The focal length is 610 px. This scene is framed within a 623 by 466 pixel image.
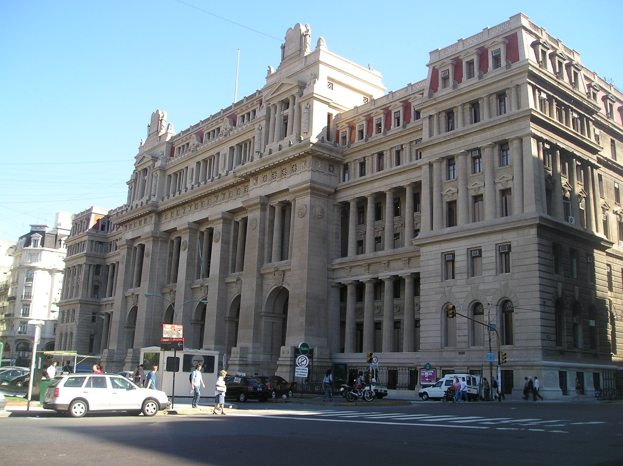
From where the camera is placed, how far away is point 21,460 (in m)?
12.6

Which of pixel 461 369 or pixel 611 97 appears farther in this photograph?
pixel 611 97

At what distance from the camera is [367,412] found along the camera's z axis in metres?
28.9

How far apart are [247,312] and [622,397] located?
33.1 m

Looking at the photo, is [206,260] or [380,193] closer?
[380,193]

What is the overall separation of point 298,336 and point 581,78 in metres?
32.8

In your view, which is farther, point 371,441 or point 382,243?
point 382,243

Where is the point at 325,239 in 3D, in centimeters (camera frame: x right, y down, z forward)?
(132, 65, 5744)

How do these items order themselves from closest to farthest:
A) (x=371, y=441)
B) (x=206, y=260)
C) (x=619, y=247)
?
(x=371, y=441) < (x=619, y=247) < (x=206, y=260)

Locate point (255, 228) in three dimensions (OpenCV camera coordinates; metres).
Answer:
(-5.72, -0.46, 62.22)

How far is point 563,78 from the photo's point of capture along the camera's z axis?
48.2 meters

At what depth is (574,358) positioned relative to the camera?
141 feet

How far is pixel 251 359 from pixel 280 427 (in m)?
38.4

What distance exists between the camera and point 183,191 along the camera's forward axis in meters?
77.6

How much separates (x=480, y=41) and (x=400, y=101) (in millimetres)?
10340

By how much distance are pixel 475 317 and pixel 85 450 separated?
34315mm

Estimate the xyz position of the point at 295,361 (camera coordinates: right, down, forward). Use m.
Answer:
(-1.35, 10.56, 49.91)

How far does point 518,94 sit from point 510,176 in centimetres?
606

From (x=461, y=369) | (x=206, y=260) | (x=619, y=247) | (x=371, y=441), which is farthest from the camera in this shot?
(x=206, y=260)

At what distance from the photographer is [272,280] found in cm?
5941

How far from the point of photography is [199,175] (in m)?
76.4

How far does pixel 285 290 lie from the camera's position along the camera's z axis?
59750 millimetres

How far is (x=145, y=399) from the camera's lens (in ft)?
84.1
